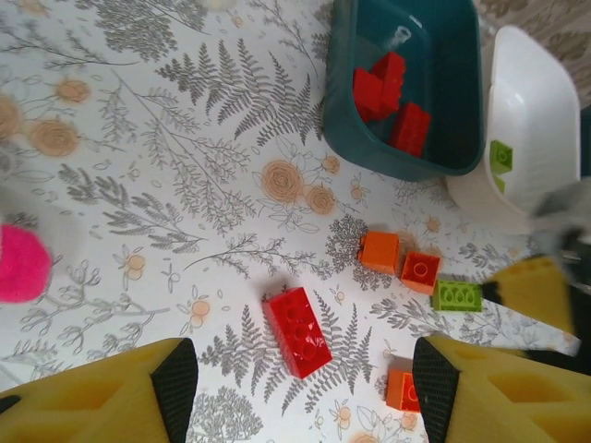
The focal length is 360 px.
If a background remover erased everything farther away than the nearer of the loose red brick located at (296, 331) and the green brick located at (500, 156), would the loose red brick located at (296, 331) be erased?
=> no
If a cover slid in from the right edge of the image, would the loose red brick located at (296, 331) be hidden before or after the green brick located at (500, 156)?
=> after
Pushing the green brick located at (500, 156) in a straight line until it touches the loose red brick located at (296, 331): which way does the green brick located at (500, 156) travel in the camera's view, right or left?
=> left
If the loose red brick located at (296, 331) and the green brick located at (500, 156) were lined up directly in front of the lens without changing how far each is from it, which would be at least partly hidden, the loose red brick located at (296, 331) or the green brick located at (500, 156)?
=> the green brick
